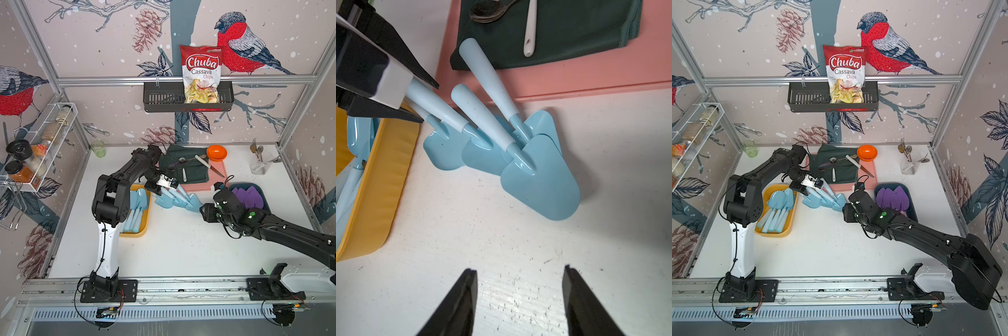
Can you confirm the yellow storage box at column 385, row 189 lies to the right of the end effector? no
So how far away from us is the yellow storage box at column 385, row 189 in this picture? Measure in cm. 26.8
